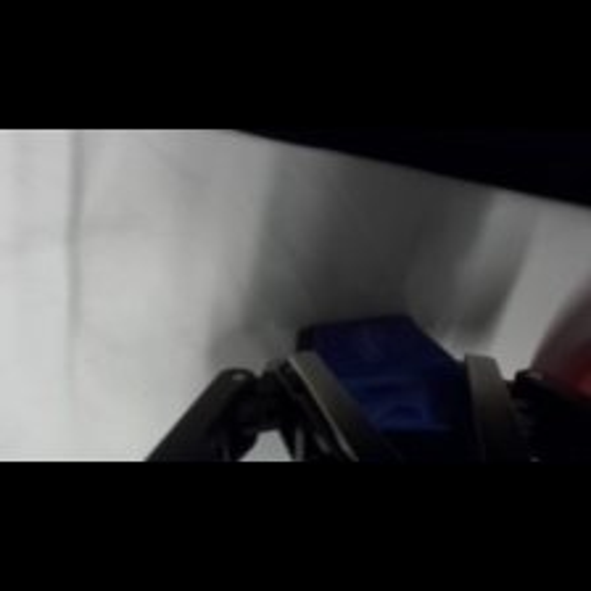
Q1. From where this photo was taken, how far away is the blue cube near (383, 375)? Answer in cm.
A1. 11.6 cm

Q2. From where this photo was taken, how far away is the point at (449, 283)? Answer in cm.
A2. 15.9 cm

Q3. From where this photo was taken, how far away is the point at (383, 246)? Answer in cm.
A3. 15.3 cm

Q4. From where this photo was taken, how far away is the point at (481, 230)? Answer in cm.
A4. 15.2 cm

